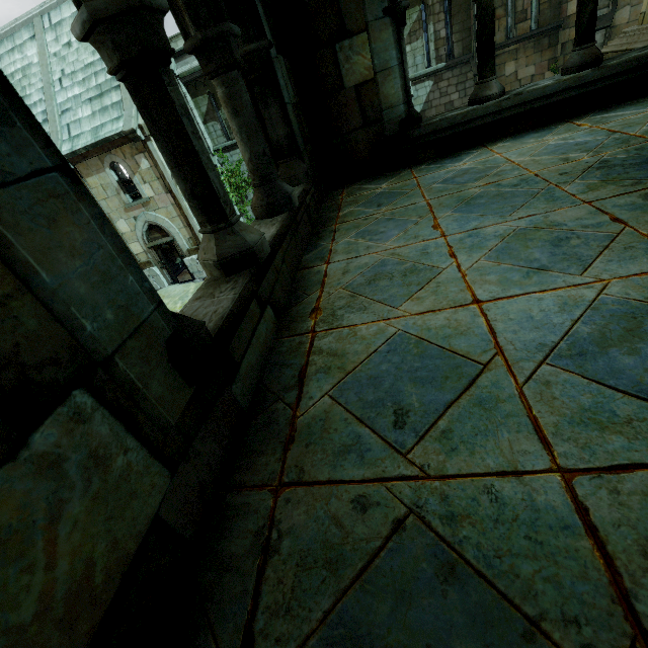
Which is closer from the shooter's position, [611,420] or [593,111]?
[611,420]

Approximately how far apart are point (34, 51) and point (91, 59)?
3.64 m

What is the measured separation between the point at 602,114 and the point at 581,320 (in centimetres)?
363

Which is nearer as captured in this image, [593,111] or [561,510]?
[561,510]

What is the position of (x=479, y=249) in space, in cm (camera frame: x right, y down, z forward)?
(96, -46, 200)

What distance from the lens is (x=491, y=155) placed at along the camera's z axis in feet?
11.4

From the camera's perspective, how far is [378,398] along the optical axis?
131 cm

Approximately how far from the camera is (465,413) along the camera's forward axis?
1.14m

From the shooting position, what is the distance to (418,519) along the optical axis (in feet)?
3.02

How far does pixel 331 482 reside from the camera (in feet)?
3.57

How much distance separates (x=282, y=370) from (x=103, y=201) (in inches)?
777

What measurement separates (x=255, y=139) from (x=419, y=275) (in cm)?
160

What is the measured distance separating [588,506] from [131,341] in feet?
4.30

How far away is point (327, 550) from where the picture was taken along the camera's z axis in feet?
3.05

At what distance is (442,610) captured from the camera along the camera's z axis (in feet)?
2.48

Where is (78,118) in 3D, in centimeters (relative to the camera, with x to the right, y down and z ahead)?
(-1141, -953, 1505)

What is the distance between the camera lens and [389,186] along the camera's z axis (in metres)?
3.70

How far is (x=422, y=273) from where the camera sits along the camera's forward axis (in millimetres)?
1976

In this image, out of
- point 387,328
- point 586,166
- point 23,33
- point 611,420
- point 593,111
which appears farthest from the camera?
point 23,33

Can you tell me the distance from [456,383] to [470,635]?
2.41 ft

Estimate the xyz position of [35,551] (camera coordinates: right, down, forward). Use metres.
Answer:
(-0.57, 0.45, 0.64)

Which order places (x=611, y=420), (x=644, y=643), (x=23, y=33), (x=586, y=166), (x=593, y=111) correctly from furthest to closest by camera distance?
1. (x=23, y=33)
2. (x=593, y=111)
3. (x=586, y=166)
4. (x=611, y=420)
5. (x=644, y=643)

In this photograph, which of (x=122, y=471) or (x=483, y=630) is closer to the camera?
(x=483, y=630)
